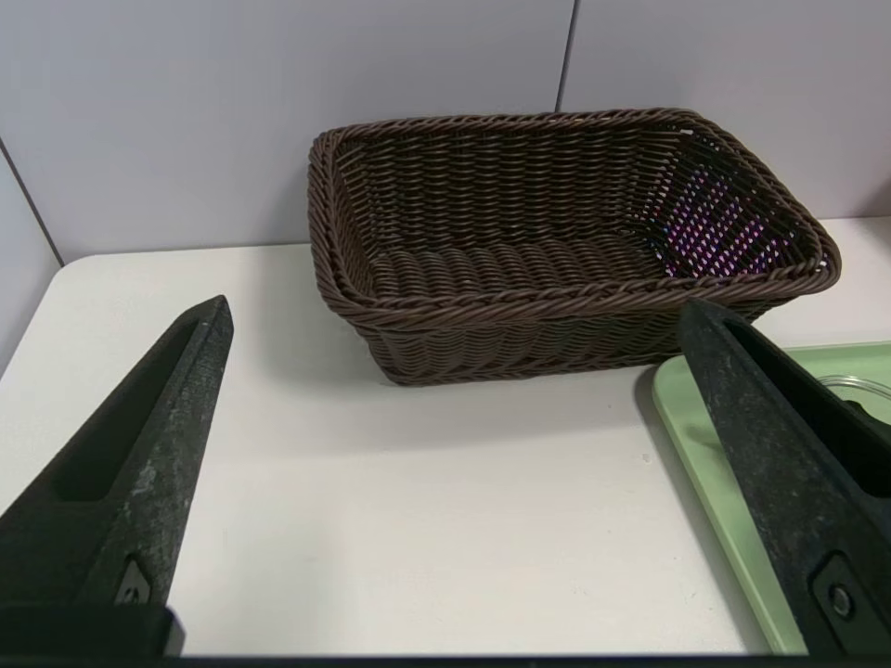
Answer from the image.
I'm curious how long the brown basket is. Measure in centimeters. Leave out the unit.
30
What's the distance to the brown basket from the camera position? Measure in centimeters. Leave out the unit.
49
